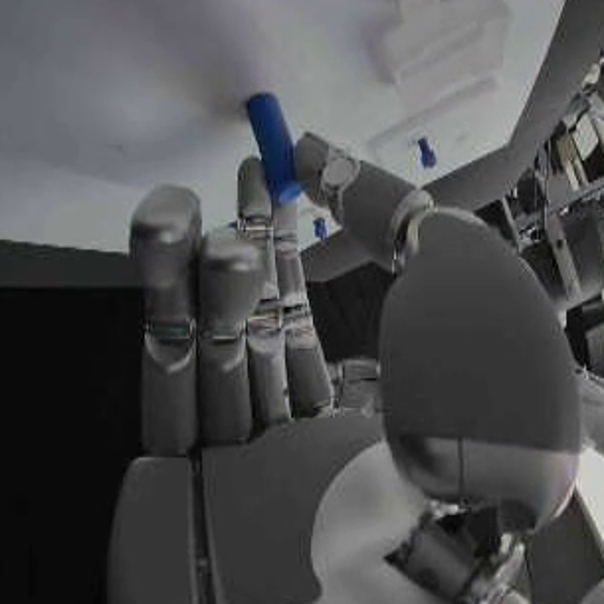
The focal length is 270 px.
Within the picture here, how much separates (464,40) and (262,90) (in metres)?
0.123

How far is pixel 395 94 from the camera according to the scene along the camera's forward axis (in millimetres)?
146

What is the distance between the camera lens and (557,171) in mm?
862

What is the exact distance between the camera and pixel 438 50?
0.113 meters

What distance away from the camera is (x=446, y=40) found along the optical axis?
4.16 inches

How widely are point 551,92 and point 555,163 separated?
126.6 cm

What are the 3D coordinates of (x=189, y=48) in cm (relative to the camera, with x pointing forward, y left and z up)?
(8.3, 4.9, 7.9)

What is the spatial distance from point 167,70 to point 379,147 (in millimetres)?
164

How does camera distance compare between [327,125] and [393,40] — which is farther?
[327,125]

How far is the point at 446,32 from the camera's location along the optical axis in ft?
0.332

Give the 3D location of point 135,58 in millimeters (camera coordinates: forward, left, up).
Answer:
(76, 69, 73)

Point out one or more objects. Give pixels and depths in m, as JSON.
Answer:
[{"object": "small blue peg", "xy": [272, 141], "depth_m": 0.114}]

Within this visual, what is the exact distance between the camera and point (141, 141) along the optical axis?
0.118 m

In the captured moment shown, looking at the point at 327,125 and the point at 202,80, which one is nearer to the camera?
the point at 202,80

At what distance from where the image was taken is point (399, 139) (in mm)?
189

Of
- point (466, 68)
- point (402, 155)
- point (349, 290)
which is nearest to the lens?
point (466, 68)

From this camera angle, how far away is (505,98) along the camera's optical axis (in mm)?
165

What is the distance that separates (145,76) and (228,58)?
3.7 cm
